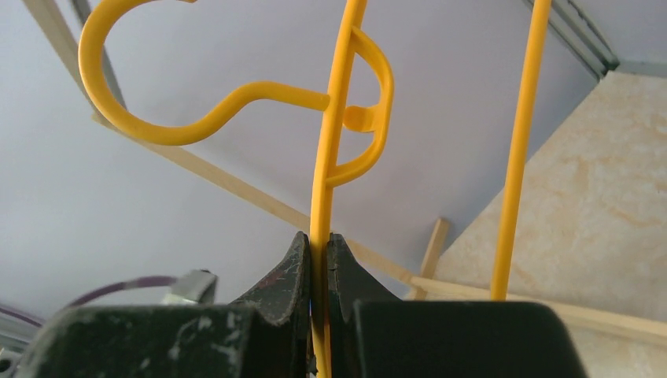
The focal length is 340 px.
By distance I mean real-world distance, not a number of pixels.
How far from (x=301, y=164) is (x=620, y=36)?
0.530 meters

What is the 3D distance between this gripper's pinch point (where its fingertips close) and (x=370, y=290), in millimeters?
67

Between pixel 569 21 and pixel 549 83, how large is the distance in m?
0.098

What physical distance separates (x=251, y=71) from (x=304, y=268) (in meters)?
0.481

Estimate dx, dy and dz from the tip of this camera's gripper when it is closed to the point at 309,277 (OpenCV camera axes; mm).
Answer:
(-3, 3, -56)

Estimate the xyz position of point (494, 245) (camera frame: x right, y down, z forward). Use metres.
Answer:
(0.267, 0.089, 0.563)

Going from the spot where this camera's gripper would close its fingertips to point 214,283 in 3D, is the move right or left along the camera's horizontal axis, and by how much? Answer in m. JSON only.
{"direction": "left", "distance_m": 0.096}

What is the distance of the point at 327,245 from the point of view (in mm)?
124

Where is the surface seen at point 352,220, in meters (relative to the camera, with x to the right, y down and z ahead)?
(0.036, 0.055, 0.654)

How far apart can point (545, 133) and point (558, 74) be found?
0.102 metres

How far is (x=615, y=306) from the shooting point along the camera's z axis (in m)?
0.381

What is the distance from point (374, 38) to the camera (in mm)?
524

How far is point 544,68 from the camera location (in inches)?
22.79

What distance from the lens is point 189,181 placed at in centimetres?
57.8

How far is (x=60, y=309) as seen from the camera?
0.652 meters

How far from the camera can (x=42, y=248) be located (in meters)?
0.593

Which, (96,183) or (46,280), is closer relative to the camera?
(96,183)

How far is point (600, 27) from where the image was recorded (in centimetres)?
51.9

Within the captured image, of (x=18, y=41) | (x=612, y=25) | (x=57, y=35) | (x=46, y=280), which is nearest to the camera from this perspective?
(x=57, y=35)

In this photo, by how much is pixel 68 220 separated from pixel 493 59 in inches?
30.34

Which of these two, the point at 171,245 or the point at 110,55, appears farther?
the point at 171,245

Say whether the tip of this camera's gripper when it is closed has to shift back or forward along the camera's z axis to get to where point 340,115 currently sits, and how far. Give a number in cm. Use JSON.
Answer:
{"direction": "back", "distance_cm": 2.9}

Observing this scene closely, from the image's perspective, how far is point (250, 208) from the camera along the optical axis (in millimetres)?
615

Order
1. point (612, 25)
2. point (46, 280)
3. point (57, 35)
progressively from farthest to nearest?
point (46, 280) > point (612, 25) > point (57, 35)

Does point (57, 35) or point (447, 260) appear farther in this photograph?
point (447, 260)

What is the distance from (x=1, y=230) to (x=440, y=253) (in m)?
0.778

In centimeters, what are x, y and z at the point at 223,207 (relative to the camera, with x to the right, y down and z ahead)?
(-19.6, 2.9, 60.7)
